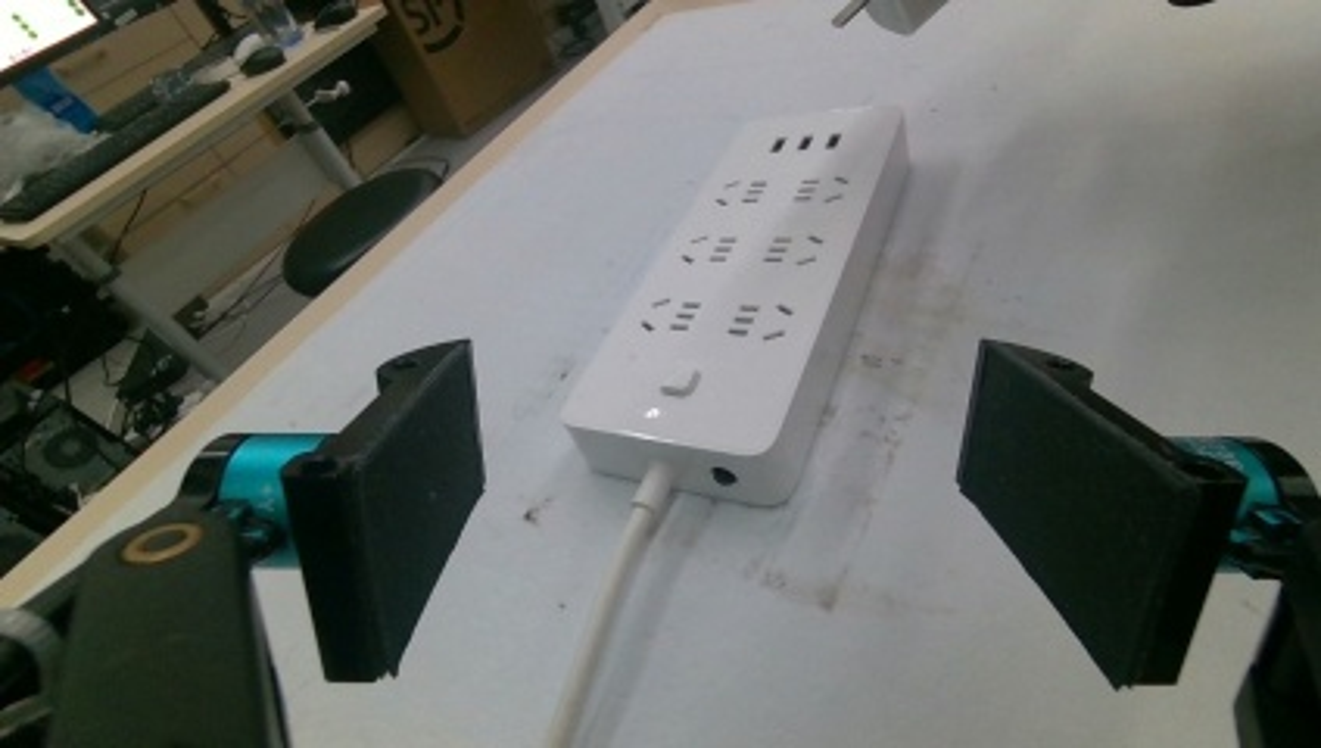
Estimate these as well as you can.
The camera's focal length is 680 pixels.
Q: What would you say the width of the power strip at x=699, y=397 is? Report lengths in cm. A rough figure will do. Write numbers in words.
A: nine centimetres
